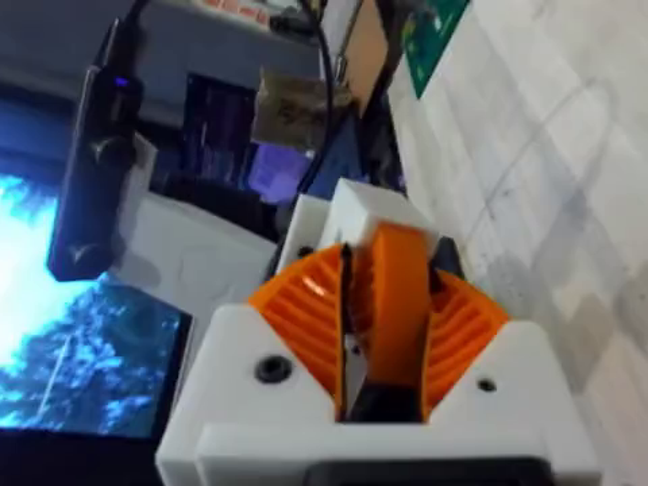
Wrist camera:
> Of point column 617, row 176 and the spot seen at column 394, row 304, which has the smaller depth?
It's the spot seen at column 394, row 304.
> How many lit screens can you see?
There is one lit screen, on the left.
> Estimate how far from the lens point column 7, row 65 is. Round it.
Depth: 262 cm.
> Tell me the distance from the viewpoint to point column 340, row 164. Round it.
90 cm, roughly.
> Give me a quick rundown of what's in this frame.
A white gripper with ribbed orange fingers is over a pale wood-look surface, with a lit screen on the left, a dark device with a cable, and some clutter including a green board at the top.
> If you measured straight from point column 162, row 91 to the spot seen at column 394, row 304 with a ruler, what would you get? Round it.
I'd say 294 cm.
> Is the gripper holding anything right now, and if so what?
An orange block-like piece
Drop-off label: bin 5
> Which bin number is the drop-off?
Bin 5
